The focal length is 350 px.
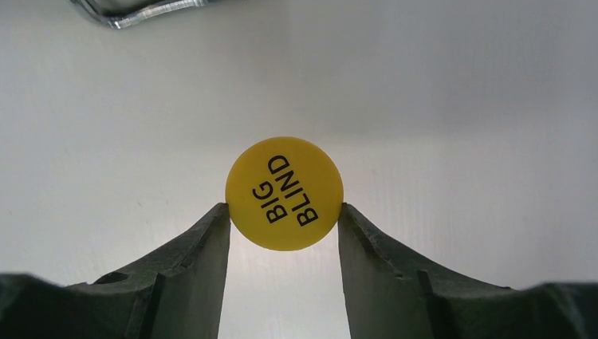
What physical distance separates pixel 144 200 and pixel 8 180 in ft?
0.290

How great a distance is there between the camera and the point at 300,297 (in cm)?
23.6

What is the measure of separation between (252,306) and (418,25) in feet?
0.684

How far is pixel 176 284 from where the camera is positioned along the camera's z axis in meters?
0.070

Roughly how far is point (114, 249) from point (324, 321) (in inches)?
5.99

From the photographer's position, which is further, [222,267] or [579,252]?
[579,252]

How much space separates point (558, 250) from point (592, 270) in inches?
1.17

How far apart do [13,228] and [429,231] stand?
27.6 centimetres

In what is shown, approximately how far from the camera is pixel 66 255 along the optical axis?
0.740 feet

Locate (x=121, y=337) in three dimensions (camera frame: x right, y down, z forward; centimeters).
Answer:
(-2.8, 2.6, 5.2)

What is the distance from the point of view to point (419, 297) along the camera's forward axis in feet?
0.191

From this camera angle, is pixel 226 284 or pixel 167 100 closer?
pixel 167 100

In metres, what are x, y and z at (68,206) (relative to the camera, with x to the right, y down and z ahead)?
(-0.151, 0.024, 0.218)

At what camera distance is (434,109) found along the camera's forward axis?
210 millimetres

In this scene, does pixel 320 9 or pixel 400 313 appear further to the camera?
pixel 320 9

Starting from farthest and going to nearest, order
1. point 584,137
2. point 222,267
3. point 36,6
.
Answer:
point 584,137, point 36,6, point 222,267

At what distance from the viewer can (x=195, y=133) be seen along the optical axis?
0.209 m

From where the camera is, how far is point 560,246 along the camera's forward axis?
232 millimetres

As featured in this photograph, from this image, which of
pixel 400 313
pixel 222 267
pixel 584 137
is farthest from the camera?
pixel 584 137

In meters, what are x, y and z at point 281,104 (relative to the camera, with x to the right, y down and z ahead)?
(-0.010, -0.039, 0.207)

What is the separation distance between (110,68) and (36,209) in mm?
107

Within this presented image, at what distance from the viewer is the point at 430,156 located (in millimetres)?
216

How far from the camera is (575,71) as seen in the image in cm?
20.7
